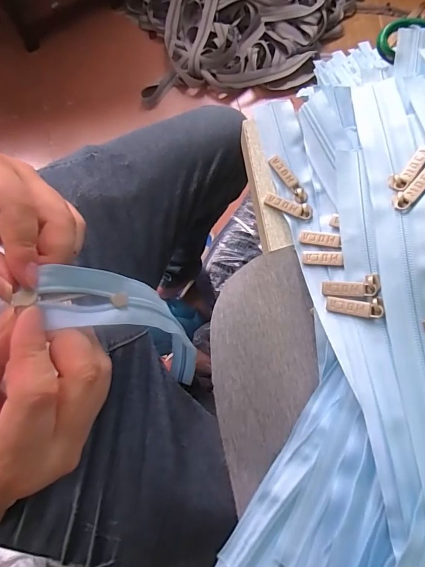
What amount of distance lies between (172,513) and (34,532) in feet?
0.46

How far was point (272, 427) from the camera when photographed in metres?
0.27

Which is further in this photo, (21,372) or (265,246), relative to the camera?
(265,246)

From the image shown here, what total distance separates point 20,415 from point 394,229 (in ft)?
0.78

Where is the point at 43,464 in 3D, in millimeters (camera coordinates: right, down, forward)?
(-88, 92, 212)

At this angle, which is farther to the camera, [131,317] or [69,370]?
[131,317]

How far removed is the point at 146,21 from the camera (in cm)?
103.4

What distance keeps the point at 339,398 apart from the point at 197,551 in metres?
0.29

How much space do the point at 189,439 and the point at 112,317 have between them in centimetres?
26.8

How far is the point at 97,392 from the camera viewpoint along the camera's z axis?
0.23 m

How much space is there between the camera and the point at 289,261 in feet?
0.89

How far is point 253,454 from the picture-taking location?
0.28 meters

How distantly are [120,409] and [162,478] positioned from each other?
0.279ft

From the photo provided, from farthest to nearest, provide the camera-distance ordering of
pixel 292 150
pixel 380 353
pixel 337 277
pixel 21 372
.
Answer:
1. pixel 292 150
2. pixel 337 277
3. pixel 380 353
4. pixel 21 372

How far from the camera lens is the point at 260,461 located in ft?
0.89

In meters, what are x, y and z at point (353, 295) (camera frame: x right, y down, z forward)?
(0.093, 0.005, 0.236)

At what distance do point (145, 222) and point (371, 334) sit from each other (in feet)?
1.04

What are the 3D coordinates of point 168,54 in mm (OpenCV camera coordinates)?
(-131, -700, 1012)

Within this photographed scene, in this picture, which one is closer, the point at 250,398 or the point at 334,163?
the point at 334,163

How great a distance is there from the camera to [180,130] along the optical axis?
49.2 cm

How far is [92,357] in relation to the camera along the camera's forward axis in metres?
0.23

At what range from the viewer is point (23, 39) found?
41.25 inches

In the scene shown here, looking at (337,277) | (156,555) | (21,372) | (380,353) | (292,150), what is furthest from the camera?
(156,555)
